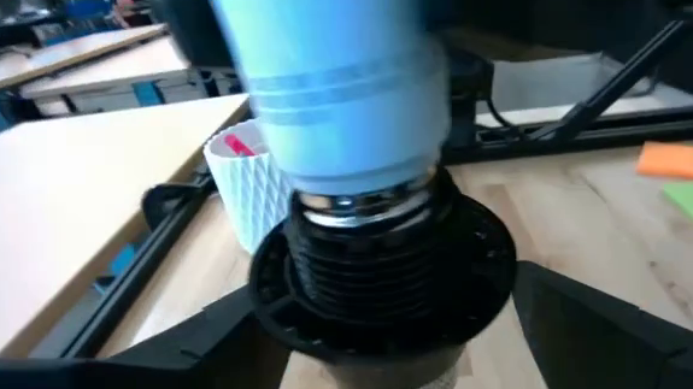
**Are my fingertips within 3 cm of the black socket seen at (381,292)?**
nope

